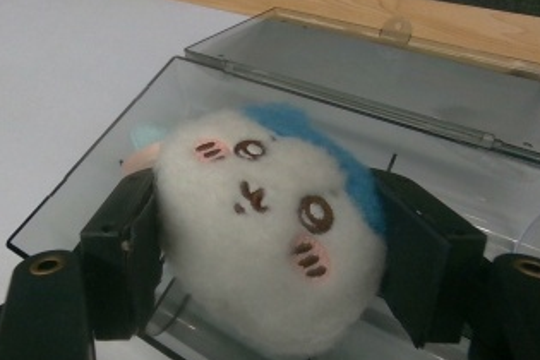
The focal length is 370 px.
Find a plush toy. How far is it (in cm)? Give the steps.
Position in the image: (270, 206)
Endpoints: (170, 136), (363, 308)
Size in pixels = sqrt((363 - 170)**2 + (308 - 136)**2) = 259 px
Physical size ~ 5.5 cm
Distance = focal length * physical size / size in pixels = 370 * 5.5 / 259 = 7.9 cm
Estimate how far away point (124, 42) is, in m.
0.290
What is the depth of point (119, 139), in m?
0.181
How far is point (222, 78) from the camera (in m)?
0.194
